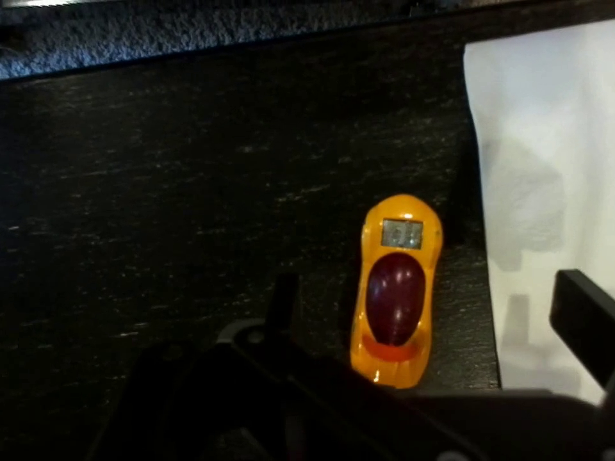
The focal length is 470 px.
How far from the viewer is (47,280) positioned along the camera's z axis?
0.206 metres

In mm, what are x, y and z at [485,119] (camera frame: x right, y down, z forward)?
(68, -42, 174)

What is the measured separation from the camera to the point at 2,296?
21.0 cm

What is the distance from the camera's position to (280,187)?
187 mm

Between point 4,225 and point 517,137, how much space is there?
0.693 ft

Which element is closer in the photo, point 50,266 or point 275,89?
point 275,89

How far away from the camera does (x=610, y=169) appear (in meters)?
0.172

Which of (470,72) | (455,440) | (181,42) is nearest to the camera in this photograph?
(455,440)

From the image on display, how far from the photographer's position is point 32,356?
212mm

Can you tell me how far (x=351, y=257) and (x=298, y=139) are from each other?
5.1 cm

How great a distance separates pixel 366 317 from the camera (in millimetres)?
171

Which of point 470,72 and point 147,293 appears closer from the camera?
point 470,72

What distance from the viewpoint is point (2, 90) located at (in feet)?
0.651

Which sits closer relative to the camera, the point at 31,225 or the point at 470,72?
the point at 470,72

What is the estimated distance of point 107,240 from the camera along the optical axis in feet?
0.655

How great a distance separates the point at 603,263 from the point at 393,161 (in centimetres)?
9.2

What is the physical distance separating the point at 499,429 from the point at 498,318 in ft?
0.355

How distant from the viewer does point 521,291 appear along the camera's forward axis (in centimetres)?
18.2

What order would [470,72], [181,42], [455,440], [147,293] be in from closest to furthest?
[455,440] < [470,72] < [147,293] < [181,42]

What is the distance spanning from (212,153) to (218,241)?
0.035 metres

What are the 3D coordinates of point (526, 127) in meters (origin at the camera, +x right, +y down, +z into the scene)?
(0.083, -0.039, 0.173)

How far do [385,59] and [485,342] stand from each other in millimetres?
119

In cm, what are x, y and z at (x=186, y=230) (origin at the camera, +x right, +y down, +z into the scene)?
(-4.9, 0.0, 19.4)
